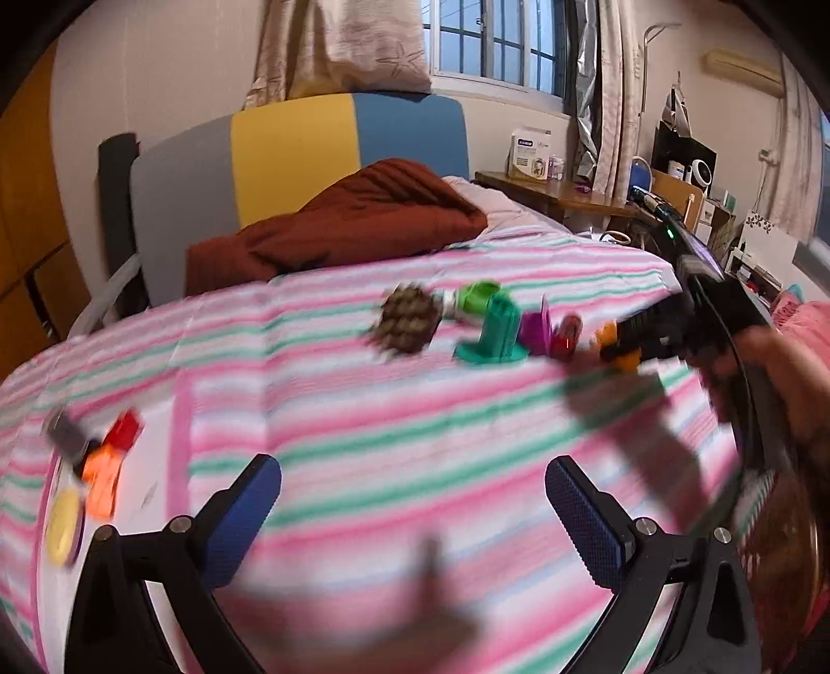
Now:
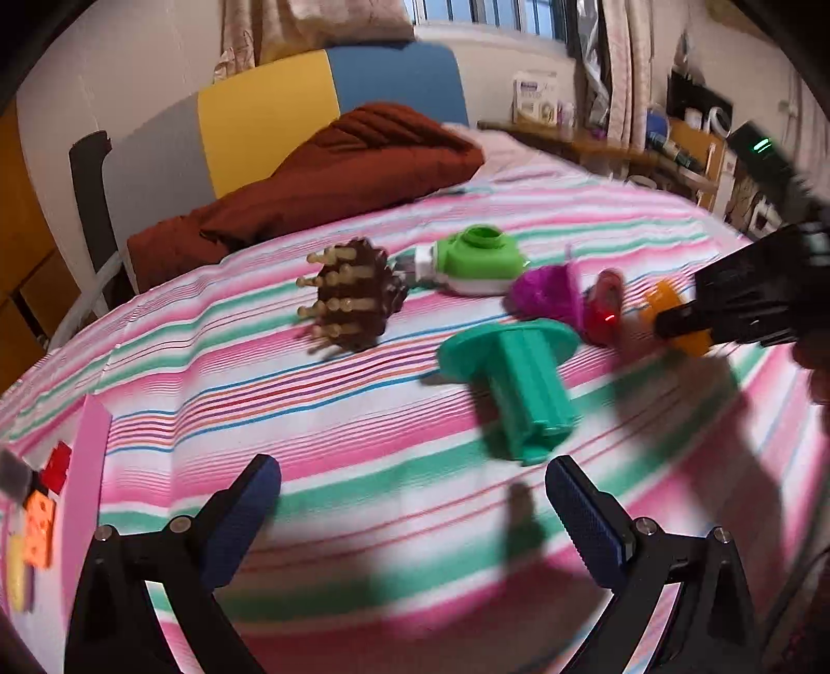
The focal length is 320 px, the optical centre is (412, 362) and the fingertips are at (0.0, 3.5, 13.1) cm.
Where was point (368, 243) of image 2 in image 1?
[423, 289]
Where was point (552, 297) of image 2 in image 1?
[531, 332]
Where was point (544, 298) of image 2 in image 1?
[526, 333]
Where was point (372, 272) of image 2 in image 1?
[427, 307]
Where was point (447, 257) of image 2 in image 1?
[465, 300]
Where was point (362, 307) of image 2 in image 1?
[418, 328]
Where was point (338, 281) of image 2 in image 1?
[406, 309]
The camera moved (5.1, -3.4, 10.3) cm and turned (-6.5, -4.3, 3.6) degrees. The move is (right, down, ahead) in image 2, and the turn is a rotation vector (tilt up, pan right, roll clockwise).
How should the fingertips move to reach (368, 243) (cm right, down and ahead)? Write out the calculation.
In image 1: (423, 289)
Lens distortion: small
With the camera's turn undone = (423, 289) rotated by (6.5, 4.3, -3.6) degrees = (442, 248)
Shift in x = 442 - 368 = 74 px
Pixels from centre = 442 - 412 = 30 px
Depth = (focal length * move right - pixels from centre * move ahead) / shift = (320 * 5.1 - 30 * 10.3) / 74 = (1632 - 309) / 74 = 1323 / 74 = 17.9 cm
Right of the camera ~ -2.6 cm
Down from the camera ~ -7.0 cm
From the fingertips = (right, down, depth) - fingertips = (-2.6, -7.0, 17.9) - (0.0, 3.5, 13.1) = (-2.6, -10.5, 4.8) cm
Between the fingers? no
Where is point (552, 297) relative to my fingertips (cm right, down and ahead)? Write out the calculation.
In image 1: (531, 332)
Lens distortion: too large to triangulate
Depth by eye ~ 17.6 cm
Right of the camera ~ 8.4 cm
Down from the camera ~ -3.9 cm
From the fingertips = (right, down, depth) - fingertips = (8.4, -3.9, 17.6) - (0.0, 3.5, 13.1) = (8.4, -7.4, 4.5) cm
Between the fingers? no
